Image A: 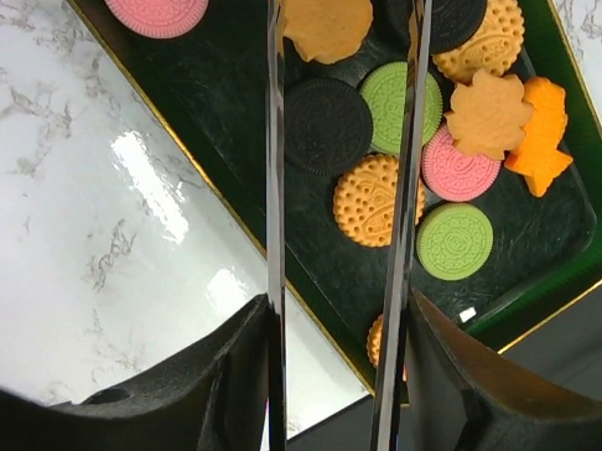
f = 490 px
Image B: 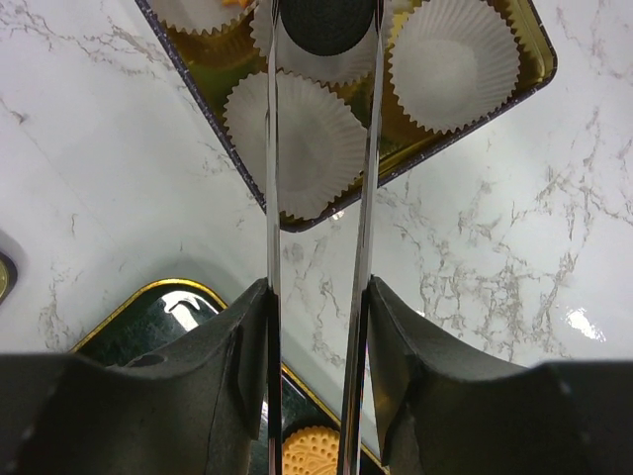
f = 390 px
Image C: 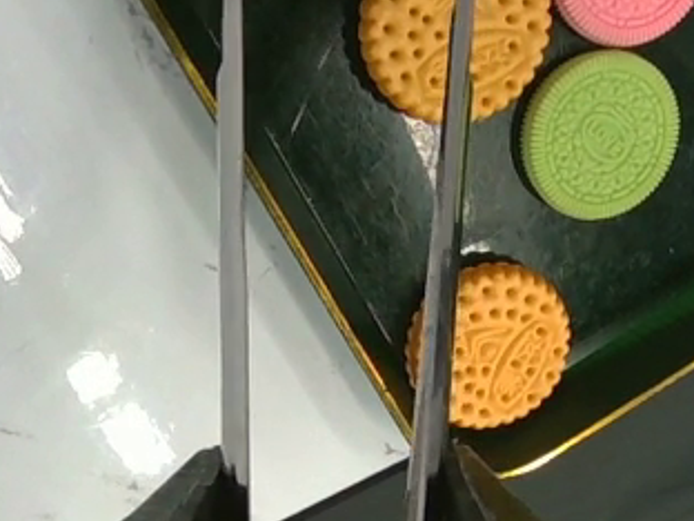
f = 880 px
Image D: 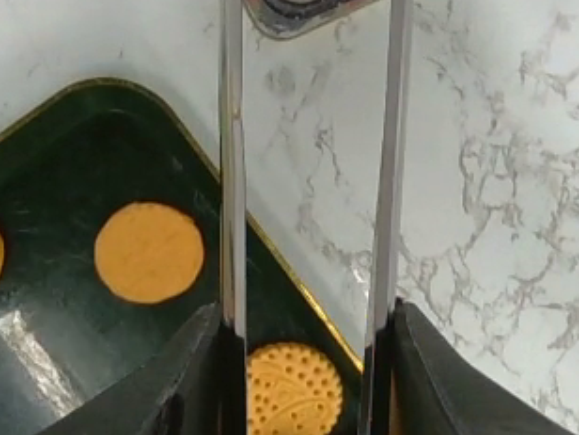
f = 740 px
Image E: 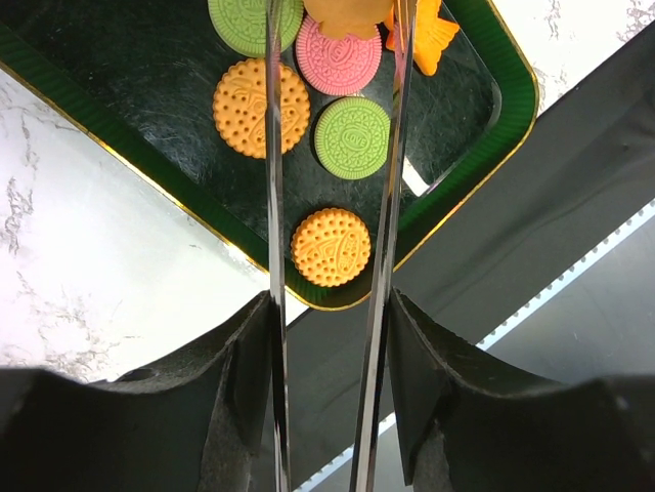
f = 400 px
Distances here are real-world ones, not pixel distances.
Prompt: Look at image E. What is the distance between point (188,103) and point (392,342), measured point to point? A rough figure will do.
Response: roughly 16 cm

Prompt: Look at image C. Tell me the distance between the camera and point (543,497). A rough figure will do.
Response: Point (543,497) sits about 27 cm away.

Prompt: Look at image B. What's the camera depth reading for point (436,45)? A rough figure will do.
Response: Roughly 21 cm from the viewpoint.

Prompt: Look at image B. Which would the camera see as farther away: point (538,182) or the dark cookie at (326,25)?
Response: Point (538,182) is further away.

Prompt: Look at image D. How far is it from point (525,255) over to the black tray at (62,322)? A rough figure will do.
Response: ~21 cm

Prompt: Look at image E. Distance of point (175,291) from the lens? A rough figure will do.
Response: It's 24 cm away.

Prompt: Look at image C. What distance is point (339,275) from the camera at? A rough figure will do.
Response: The camera is 24 cm from point (339,275).

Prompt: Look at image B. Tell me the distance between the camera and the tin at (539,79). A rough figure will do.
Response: 20 cm from the camera.

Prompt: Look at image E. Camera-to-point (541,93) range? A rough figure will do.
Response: It's about 25 cm away.

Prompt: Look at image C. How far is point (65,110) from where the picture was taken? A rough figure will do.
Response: 22 cm or so.

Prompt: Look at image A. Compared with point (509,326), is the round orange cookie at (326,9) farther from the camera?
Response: No

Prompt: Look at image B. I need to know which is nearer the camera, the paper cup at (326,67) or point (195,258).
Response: Should be the paper cup at (326,67).

